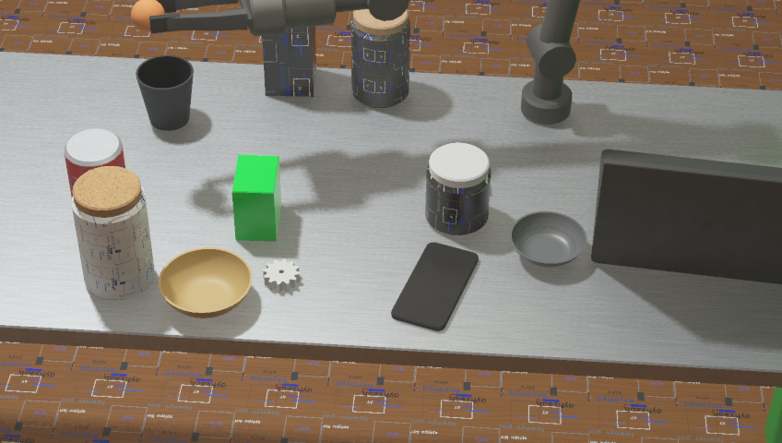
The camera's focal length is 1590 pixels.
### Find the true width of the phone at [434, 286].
0.07 meters

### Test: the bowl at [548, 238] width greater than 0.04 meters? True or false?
true

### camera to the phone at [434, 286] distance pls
1.99 meters

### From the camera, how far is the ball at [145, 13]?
1.99 meters

